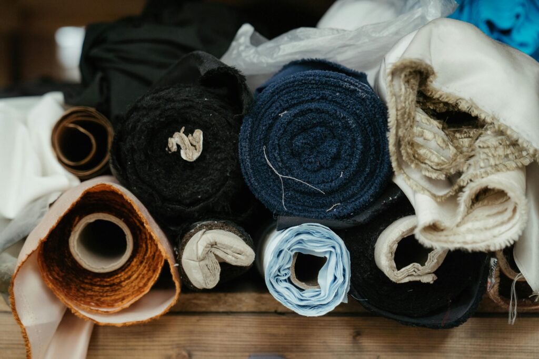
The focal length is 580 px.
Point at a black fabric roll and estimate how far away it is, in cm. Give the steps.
Pixel: (193, 113)
Edges: (177, 224), (196, 51)
Span in the image = sqrt((196 - 177)^2 + (224 - 51)^2) = 174 px
Real span ≈ 13.9 cm
Distance = focal length * real span / span in the image = 580 * 13.9 / 174 = 46.3 cm
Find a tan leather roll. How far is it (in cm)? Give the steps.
Pixel: (83, 141)
Edges: (77, 106), (88, 178)
Span in the image = sqrt((88 - 77)^2 + (178 - 106)^2) = 73 px
Real span ≈ 7.0 cm
Distance = focal length * real span / span in the image = 580 * 7.0 / 73 = 55.6 cm
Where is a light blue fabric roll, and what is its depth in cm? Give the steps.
Pixel: (327, 275)
Edges: (279, 231), (335, 306)
Span in the image = sqrt((335 - 279)^2 + (306 - 231)^2) = 94 px
Real span ≈ 7.2 cm
Distance = focal length * real span / span in the image = 580 * 7.2 / 94 = 44.4 cm
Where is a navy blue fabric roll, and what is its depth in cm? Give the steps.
Pixel: (316, 141)
Edges: (311, 60), (320, 218)
Span in the image = sqrt((320 - 311)^2 + (218 - 60)^2) = 158 px
Real span ≈ 12.4 cm
Distance = focal length * real span / span in the image = 580 * 12.4 / 158 = 45.5 cm
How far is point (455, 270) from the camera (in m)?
0.458
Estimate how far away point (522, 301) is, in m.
0.486
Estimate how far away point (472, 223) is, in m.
0.399
